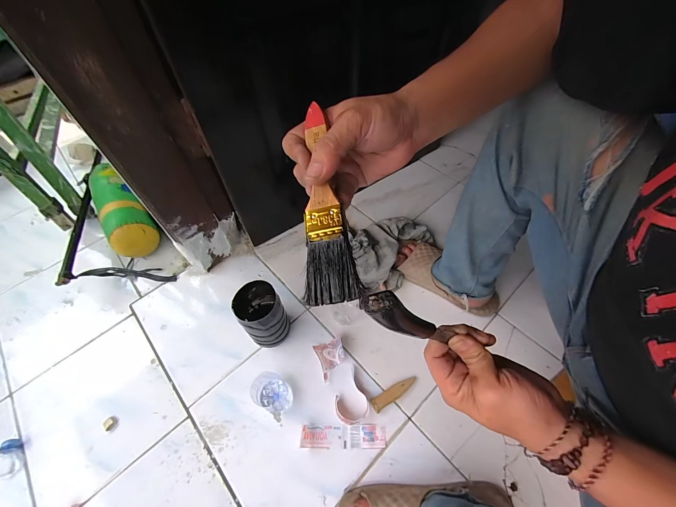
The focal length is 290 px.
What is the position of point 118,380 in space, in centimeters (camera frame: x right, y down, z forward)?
(-47.8, 27.7, 63.8)

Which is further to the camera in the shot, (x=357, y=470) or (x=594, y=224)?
(x=357, y=470)

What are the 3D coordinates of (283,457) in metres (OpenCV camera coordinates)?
(-0.095, 0.358, 0.511)

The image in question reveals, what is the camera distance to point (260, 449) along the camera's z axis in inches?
20.42

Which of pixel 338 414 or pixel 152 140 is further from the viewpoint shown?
pixel 338 414

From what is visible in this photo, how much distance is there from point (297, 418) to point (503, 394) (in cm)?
43.4

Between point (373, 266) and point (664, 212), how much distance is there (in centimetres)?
48.8

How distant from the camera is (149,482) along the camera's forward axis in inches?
21.16

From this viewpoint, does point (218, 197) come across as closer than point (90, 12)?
No

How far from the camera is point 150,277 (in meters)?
0.722

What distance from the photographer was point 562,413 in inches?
8.85

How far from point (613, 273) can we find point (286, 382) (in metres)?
0.536

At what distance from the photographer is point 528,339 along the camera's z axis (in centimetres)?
61.9

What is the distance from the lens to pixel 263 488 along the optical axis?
48.7 centimetres

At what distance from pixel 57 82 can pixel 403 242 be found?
66.1 cm

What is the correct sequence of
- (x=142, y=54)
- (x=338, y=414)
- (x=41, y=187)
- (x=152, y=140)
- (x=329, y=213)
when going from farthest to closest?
(x=41, y=187), (x=338, y=414), (x=152, y=140), (x=142, y=54), (x=329, y=213)

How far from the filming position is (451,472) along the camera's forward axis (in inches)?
19.63

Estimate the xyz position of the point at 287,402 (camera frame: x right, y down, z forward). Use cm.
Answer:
(-9.6, 28.7, 56.1)

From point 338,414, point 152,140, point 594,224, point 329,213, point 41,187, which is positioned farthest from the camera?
point 41,187

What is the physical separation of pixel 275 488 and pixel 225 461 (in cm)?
10.2

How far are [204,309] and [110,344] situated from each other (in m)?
0.237

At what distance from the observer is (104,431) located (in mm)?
585

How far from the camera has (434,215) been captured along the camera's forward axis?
0.834 meters
